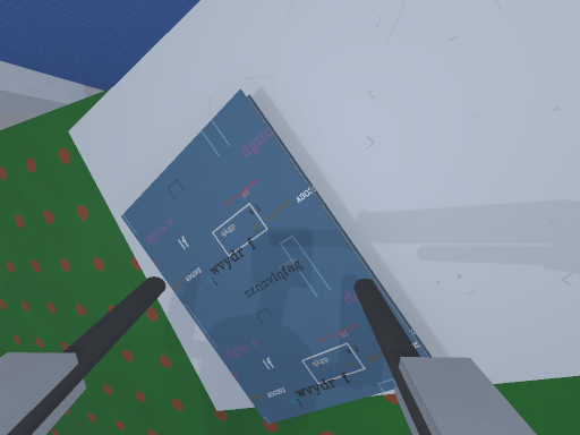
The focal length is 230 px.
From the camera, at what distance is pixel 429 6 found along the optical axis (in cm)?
11.7

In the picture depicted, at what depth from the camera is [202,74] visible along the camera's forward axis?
16.1cm

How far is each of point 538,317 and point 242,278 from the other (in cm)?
18.4

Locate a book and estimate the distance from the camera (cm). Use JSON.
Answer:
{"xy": [264, 267], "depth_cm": 16.5}

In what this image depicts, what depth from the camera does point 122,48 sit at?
26.27 inches

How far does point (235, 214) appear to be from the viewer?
0.162 metres

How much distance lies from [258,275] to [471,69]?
17.4 centimetres

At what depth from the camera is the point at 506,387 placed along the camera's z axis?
148mm

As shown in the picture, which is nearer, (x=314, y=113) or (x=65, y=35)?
(x=314, y=113)

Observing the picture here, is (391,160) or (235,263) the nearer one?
(391,160)

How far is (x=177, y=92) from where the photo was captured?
6.67 inches

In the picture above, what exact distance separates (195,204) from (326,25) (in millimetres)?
142

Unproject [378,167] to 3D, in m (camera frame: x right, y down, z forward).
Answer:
(0.055, -0.031, 0.140)

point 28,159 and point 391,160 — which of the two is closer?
point 391,160

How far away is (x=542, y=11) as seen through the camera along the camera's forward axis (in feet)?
0.347

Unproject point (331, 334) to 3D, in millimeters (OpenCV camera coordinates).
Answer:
(29, 82, 160)

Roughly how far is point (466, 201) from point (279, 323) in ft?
0.479

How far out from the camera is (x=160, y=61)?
16.8cm
